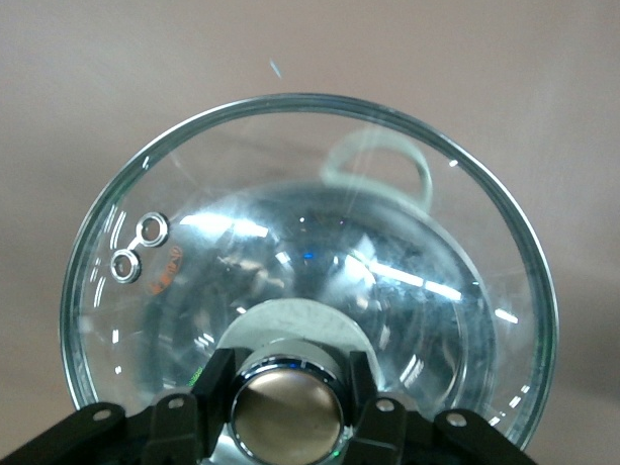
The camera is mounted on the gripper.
how far apart pixel 448,54 and the lid at pixel 303,242
a) 25.1 centimetres b) 16.1 centimetres c) 39.0 centimetres d) 60.7 centimetres
=> a) 25.1 centimetres
dist pixel 24,85 to pixel 435,86?
a) 147.6 centimetres b) 18.9 centimetres c) 74.4 centimetres d) 37.5 centimetres
=> d) 37.5 centimetres
From the camera's viewpoint, is pixel 86,318 closer in than pixel 72,75?
a) No b) Yes
=> b) Yes
Distance of pixel 313,219 from camera < 50 centimetres?
a) Yes b) No
=> a) Yes
Which is closer to where the photo was taken from, the lid at pixel 303,242 or pixel 435,86?
a) pixel 435,86 b) the lid at pixel 303,242
=> b) the lid at pixel 303,242
How far does pixel 86,318 sit from pixel 241,220?
a) 10.0 centimetres b) 20.8 centimetres
=> a) 10.0 centimetres
Out of pixel 241,220 and pixel 24,85, which is closer in?
a) pixel 241,220 b) pixel 24,85
=> a) pixel 241,220
